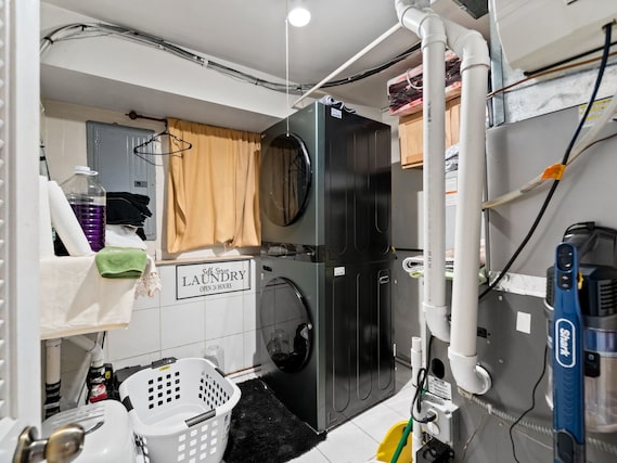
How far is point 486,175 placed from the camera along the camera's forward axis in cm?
95

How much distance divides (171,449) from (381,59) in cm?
279

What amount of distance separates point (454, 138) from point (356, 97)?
1139mm

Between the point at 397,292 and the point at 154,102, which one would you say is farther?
the point at 397,292

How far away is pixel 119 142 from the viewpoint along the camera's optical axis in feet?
6.95

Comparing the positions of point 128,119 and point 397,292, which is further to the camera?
point 397,292

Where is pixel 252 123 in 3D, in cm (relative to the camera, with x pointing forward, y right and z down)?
(242, -49, -94)

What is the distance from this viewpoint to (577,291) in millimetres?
629

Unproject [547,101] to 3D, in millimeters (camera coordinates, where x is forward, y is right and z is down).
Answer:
(823, 710, -388)

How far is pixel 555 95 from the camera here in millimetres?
806

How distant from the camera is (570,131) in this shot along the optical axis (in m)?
0.77

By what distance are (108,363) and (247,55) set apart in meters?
2.42

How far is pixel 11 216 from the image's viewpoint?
1.70 ft

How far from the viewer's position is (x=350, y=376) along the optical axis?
1.91 meters

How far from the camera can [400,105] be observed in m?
2.26

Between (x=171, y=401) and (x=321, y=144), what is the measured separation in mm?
1967

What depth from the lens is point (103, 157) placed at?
205cm

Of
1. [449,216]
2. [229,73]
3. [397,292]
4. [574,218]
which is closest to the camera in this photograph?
[574,218]

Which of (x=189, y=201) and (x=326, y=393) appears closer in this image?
(x=326, y=393)

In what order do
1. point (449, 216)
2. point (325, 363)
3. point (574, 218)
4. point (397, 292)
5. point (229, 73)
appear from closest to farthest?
point (574, 218), point (449, 216), point (325, 363), point (229, 73), point (397, 292)

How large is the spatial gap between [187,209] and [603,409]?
2417mm

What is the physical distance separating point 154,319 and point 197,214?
88 cm

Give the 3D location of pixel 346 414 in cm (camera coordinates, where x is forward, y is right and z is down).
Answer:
(190, 26, 125)
